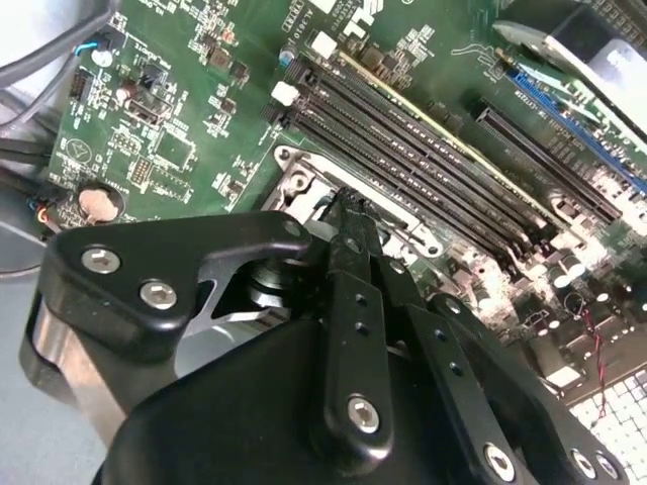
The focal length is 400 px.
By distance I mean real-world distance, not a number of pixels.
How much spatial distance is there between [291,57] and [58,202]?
140 millimetres

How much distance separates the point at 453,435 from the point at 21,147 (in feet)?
0.796

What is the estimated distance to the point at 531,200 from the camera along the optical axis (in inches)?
6.96

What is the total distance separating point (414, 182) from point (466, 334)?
10.2 cm

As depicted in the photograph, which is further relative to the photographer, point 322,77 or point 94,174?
point 94,174

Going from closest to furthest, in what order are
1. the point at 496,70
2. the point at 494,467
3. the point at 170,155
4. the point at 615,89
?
the point at 494,467 < the point at 615,89 < the point at 496,70 < the point at 170,155

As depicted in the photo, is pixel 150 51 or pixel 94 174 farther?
pixel 94 174

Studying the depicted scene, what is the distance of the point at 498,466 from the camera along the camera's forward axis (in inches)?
2.47

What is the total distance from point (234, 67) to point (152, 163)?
65mm

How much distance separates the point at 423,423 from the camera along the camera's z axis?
7.4 centimetres

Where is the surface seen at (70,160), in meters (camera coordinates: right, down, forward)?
(-0.127, -0.041, 0.200)

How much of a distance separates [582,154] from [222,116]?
165 millimetres

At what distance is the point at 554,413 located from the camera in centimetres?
8.6

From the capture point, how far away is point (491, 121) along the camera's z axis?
167 millimetres

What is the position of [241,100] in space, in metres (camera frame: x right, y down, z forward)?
(-0.036, -0.062, 0.178)

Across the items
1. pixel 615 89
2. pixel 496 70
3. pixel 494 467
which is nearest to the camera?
pixel 494 467

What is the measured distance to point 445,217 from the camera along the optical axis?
20.1 cm

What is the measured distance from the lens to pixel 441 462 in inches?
2.66

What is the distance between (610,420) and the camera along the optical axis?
0.207 meters

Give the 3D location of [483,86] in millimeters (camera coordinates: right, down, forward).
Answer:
(68, -65, 168)

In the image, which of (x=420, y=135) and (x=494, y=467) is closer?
(x=494, y=467)

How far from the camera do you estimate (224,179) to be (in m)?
0.201

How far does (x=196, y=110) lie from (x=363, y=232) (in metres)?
0.101
